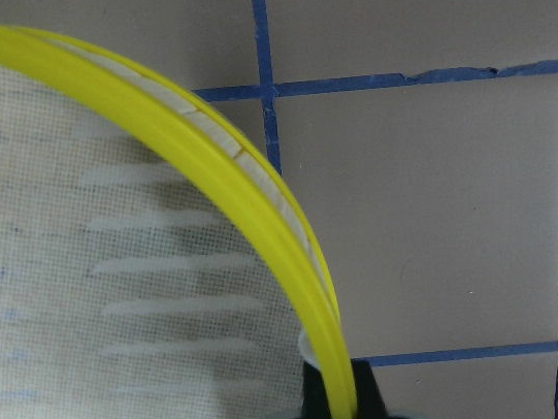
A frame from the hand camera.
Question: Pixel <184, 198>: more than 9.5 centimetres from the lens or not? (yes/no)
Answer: yes

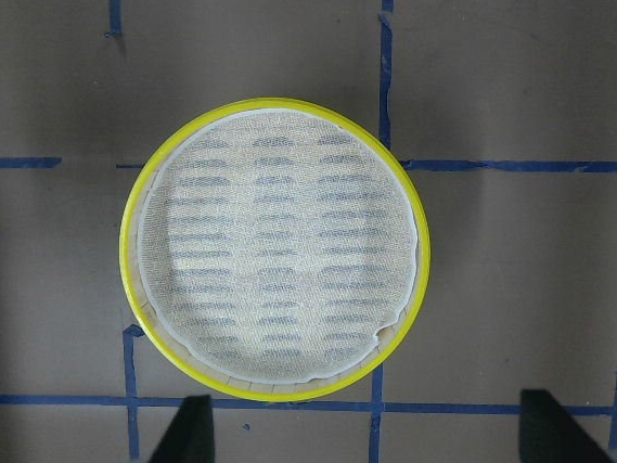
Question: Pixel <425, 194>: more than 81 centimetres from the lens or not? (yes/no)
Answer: no

